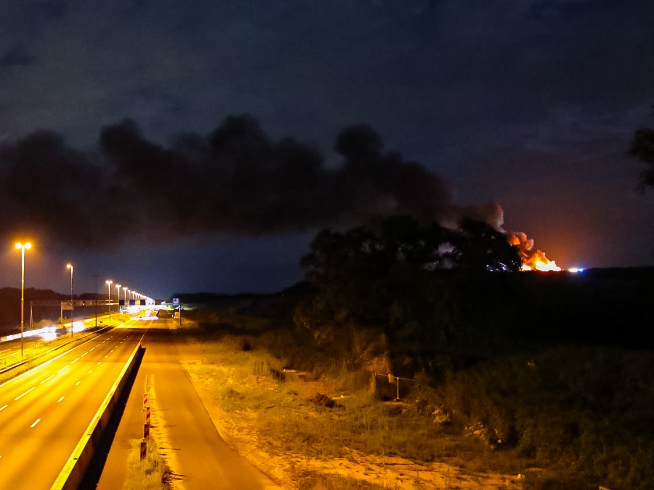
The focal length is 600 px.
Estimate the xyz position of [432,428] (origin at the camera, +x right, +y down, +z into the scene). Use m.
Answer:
(4.22, 7.33, 23.95)

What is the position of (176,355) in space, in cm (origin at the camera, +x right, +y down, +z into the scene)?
(-1417, 1043, 5681)

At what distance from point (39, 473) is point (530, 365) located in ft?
51.1

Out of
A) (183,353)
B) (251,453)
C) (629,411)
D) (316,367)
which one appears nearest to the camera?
(629,411)

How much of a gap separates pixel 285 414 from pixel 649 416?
1605 centimetres

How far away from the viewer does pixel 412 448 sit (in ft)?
66.7

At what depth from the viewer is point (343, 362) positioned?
40710 mm

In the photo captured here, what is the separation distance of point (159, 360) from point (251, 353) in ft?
30.4

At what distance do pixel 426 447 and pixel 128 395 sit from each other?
17785 mm

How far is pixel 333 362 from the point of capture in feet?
141

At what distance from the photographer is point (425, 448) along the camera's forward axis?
20465 millimetres

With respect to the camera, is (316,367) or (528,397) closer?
(528,397)

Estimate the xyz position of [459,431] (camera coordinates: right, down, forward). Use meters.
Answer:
(5.15, 7.28, 23.39)

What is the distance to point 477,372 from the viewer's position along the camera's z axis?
24859mm

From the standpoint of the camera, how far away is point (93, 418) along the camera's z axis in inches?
911

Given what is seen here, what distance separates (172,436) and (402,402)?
39.7 feet

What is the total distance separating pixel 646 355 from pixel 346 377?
22.8 metres

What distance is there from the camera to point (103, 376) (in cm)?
3985

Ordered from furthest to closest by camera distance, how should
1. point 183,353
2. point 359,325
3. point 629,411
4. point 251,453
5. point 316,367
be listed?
1. point 183,353
2. point 316,367
3. point 359,325
4. point 251,453
5. point 629,411

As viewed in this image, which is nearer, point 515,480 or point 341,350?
point 515,480

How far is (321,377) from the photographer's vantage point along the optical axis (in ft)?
140

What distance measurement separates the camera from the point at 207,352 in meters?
59.3
